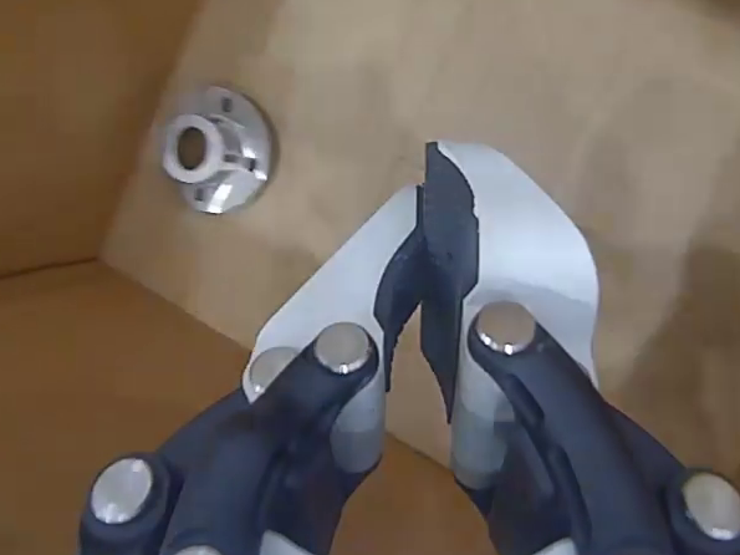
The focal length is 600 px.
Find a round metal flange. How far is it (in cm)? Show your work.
Position in the image: (219, 137)
Edge pixels: (176, 181), (263, 116)
Size in pixels = √((263 - 176)² + (181 - 116)²) = 109 px
True size ≈ 4.7 cm
Depth = focal length × true size / size in pixels = 600 × 4.7 / 109 = 25.9 cm
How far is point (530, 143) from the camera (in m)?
0.243
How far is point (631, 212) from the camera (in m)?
0.234
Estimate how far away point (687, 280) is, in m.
0.230
